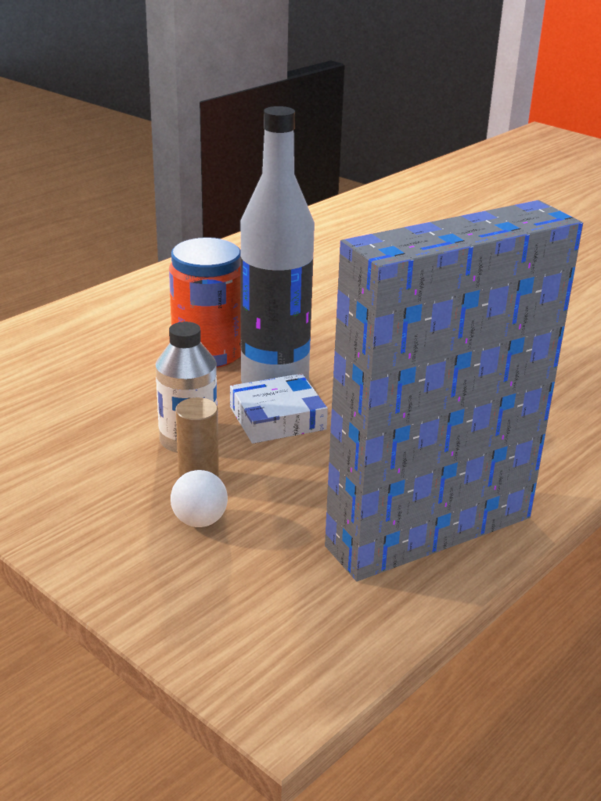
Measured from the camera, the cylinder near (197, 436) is 961 mm away.
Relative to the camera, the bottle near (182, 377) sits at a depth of 1002 mm.
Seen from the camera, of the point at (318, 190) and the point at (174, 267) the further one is the point at (318, 190).
